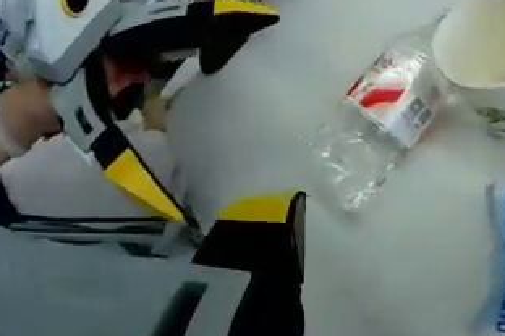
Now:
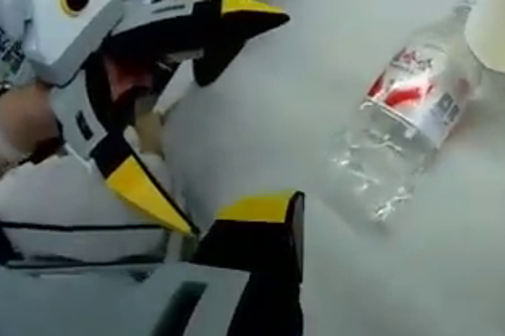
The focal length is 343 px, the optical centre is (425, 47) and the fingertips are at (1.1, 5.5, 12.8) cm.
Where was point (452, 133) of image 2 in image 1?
[424, 135]
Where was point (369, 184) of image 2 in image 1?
[343, 176]
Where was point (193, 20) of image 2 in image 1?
[188, 20]
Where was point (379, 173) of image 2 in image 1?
[354, 167]
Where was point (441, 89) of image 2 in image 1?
[413, 94]
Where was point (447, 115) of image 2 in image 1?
[418, 118]
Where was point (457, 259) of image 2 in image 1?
[419, 251]
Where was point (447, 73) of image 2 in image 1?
[419, 79]
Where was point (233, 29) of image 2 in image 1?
[229, 28]
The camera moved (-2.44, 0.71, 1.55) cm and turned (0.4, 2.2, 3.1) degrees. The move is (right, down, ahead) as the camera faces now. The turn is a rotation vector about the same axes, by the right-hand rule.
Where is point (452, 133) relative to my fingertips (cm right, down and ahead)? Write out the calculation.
Same point in image 1: (424, 135)
Lens distortion: small
With the camera's turn undone = (424, 135) rotated by (-0.4, -2.2, -3.1) degrees = (416, 138)
Parallax in x = 416 − 452 = -36 px
Pixels from centre = 416 − 425 = -9 px
Depth = (focal length × move right − pixels from centre × move ahead) / parallax = (343 × (-2.44) − (-9) × 1.55) / (-36) = (-836.92 − (-13.95)) / (-36) = -822.97 / (-36) = 22.9 cm
Right of the camera ≈ 1.8 cm
Down from the camera ≈ 5.9 cm
From the fingertips = (right, down, depth) − fingertips = (1.8, 5.9, 22.9) − (1.1, 5.5, 12.8) = (0.7, 0.4, 10.1) cm
Between the fingers? no
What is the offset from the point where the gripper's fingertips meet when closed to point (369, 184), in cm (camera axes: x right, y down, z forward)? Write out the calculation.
Same point in image 1: (343, 176)
Lens distortion: too large to triangulate
Depth ≈ 20.8 cm
Right of the camera ≈ -3.6 cm
Down from the camera ≈ 9.0 cm
From the fingertips = (right, down, depth) − fingertips = (-3.6, 9.0, 20.8) − (1.1, 5.5, 12.8) = (-4.7, 3.5, 8.0) cm
Between the fingers? no
